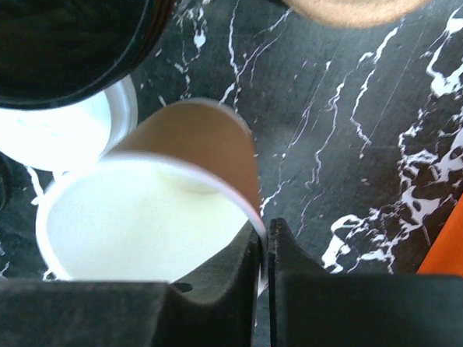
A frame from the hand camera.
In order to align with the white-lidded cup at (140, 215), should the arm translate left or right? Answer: left
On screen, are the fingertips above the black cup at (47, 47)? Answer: no
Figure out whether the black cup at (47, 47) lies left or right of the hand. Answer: left
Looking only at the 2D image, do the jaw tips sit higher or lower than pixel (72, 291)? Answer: higher
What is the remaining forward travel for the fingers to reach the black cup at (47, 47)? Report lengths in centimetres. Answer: 1.9 centimetres
